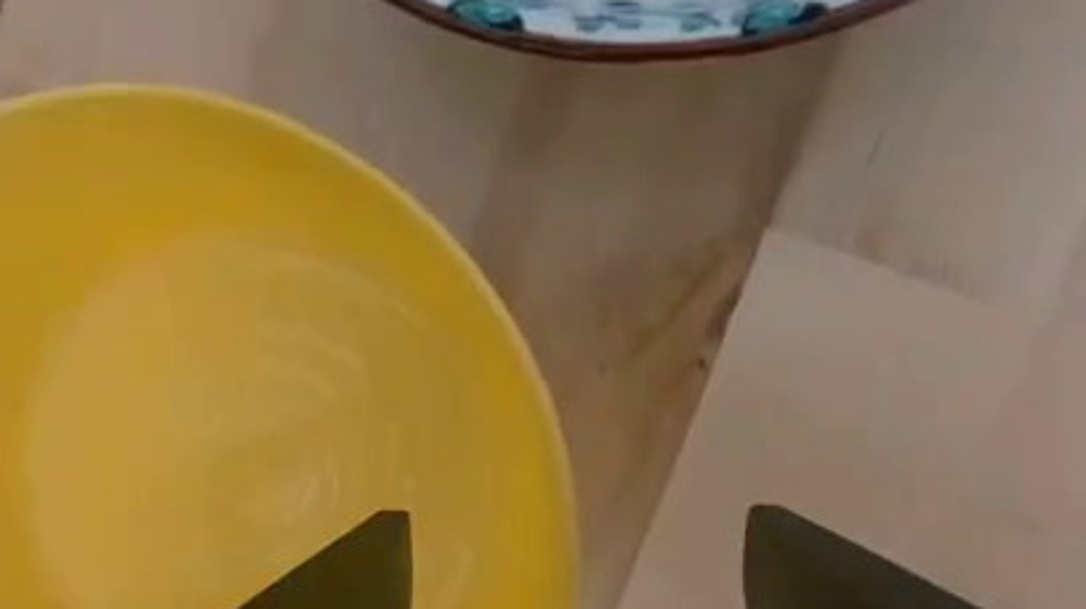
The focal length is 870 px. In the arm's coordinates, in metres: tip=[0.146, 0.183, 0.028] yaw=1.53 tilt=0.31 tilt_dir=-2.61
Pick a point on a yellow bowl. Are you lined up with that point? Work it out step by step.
Yellow bowl: at (150, 445)
Spot straight below the gripper: (606, 481)
Error right in the picture ≈ -0.080 m
Error up in the picture ≈ 0.006 m
Picture right, in the arm's axes = (cos(yaw), sin(yaw)) = (cos(1.53), sin(1.53)) = (0.041, 0.999)
Picture up, in the arm's axes = (-sin(yaw), cos(yaw)) = (-0.999, 0.041)
Move = error right * picture right + error up * picture up = -0.080 * (0.041, 0.999) + 0.006 * (-0.999, 0.041) = (-0.009, -0.080) m
Target = tip + move = (0.146, 0.183) + (-0.009, -0.080) = (0.137, 0.103) m
Distance to move = sqrt((-0.009)^2 + (-0.080)^2) = 0.081 m
Lined up (within 0.02 m)? 0.081 >= 0.02, so no
